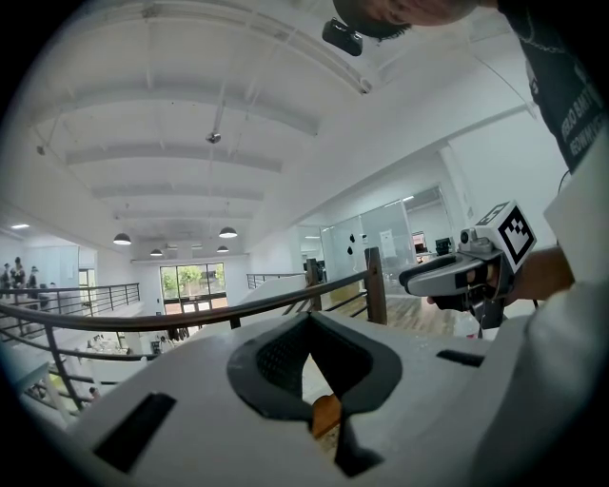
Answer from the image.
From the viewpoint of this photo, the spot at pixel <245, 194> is 4.61 m away.
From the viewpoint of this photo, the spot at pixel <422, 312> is 2.12 m away.
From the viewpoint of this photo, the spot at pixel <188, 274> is 5.58 m away.
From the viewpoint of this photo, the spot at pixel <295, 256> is 4.09 m away.
